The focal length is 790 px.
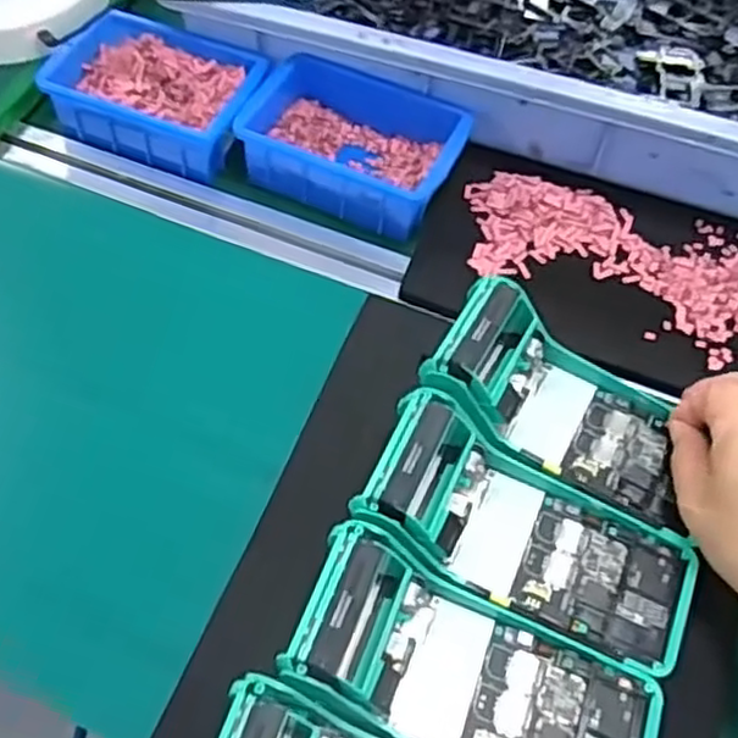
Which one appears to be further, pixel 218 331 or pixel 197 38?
pixel 218 331

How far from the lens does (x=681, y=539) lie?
0.424 m

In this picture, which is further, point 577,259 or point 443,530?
point 577,259

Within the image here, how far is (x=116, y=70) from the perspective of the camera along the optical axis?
570 millimetres

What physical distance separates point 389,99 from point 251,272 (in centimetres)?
28.7

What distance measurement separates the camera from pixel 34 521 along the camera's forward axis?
73.1 centimetres

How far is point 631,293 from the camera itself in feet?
1.734

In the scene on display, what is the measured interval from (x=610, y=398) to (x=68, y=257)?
1.659 ft

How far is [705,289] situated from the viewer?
20.82 inches

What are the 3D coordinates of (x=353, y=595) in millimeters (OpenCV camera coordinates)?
(-8, 100, 347)

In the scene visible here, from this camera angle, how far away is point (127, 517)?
2.571ft

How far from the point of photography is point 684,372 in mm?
491

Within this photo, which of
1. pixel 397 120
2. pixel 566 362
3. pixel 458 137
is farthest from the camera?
pixel 397 120

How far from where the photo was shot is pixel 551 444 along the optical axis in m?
0.449

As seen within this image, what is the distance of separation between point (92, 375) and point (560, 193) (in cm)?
45.8

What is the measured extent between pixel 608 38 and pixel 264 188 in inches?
11.88

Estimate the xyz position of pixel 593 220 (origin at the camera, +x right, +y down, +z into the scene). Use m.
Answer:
(0.152, -0.102, 0.549)

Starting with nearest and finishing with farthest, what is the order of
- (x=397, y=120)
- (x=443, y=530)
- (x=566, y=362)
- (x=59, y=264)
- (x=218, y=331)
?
(x=443, y=530), (x=566, y=362), (x=397, y=120), (x=59, y=264), (x=218, y=331)

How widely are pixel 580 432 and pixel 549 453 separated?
0.026 m

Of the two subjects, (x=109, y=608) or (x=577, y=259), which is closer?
(x=577, y=259)

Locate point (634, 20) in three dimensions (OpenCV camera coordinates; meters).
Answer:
(0.212, -0.280, 0.646)

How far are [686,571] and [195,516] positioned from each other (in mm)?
529

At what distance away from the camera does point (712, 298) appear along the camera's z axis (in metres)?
0.525
